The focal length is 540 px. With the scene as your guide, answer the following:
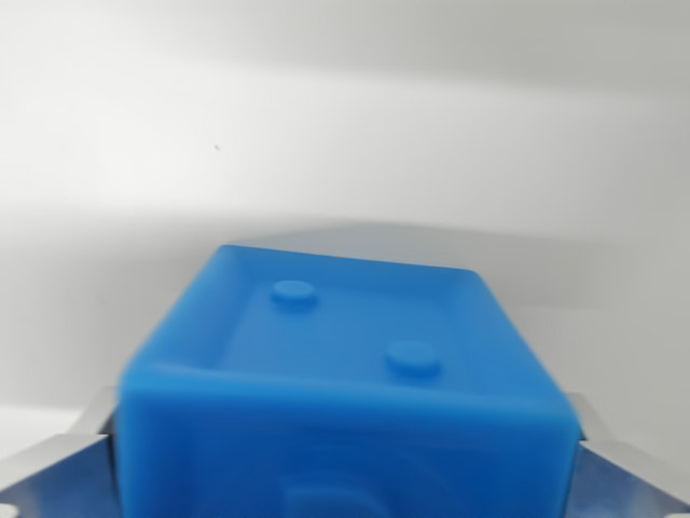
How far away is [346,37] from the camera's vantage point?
99 mm

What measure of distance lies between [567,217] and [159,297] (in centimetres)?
8.5

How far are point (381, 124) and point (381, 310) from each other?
35mm

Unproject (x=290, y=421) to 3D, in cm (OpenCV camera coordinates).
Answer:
(-0.8, 2.1, 7.3)

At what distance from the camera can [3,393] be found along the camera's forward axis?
0.121m

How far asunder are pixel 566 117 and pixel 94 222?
9.4cm

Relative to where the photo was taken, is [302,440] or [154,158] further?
[154,158]

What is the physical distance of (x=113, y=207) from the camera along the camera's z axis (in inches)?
4.27

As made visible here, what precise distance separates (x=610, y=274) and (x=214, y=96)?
0.282 feet

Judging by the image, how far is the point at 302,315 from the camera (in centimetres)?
9.4

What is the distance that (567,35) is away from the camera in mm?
99

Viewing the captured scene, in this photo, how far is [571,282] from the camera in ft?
0.369

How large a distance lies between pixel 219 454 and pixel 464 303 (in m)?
0.052

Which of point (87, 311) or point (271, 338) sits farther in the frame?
point (87, 311)

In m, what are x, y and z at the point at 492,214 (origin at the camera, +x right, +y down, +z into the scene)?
(0.028, -0.009, 0.108)

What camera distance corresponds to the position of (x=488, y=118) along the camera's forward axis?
0.103 meters

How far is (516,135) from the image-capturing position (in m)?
0.104

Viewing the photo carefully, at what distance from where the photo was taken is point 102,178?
10.7cm

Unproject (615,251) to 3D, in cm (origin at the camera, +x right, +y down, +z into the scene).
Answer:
(5.3, -0.2, 11.1)

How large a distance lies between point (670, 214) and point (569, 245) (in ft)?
0.065
